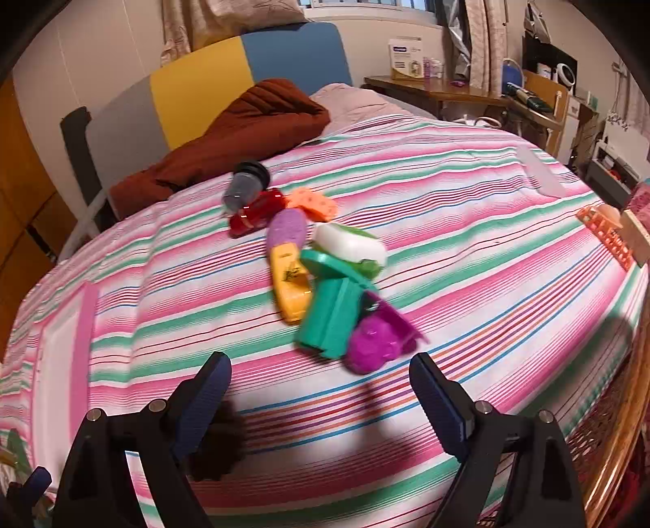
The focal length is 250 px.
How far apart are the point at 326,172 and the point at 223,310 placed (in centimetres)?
24.8

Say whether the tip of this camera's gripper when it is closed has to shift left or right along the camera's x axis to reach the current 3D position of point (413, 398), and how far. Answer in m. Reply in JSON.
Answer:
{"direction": "right", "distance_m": 0.063}

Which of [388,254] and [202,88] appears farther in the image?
[202,88]

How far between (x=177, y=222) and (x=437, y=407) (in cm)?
38.7

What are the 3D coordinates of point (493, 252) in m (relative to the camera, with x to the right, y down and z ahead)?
(0.181, -0.032, 0.212)

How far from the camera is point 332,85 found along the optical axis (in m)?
0.70

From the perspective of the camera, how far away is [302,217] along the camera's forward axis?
0.25 m

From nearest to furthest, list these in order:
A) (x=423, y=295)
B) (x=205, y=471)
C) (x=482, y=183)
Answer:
1. (x=205, y=471)
2. (x=423, y=295)
3. (x=482, y=183)

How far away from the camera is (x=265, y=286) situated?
0.749 feet

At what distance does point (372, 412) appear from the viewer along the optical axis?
0.15 meters

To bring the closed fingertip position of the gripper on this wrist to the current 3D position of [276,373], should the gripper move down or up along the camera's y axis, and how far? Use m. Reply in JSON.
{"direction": "down", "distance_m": 0.030}

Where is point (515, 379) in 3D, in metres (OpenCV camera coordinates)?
(0.148, 0.072, 0.135)

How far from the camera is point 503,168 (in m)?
0.31

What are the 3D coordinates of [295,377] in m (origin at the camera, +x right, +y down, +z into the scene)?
(-0.017, 0.068, 0.170)

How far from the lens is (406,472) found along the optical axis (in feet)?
0.38

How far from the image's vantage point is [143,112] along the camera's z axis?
592 millimetres

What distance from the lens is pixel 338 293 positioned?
16.6cm

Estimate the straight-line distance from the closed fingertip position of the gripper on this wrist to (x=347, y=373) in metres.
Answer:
0.05

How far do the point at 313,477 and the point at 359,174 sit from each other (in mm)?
354

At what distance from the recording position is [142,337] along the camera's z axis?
210 mm

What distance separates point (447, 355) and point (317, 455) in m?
0.12

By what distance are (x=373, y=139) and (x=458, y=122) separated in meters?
0.69

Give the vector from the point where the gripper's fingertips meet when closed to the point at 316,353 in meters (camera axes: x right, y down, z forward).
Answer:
(-0.003, 0.016, 0.051)

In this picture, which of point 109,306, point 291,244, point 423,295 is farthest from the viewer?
point 109,306

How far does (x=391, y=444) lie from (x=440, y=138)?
503 millimetres

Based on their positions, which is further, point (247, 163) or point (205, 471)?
point (247, 163)

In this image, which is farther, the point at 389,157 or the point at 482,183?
the point at 389,157
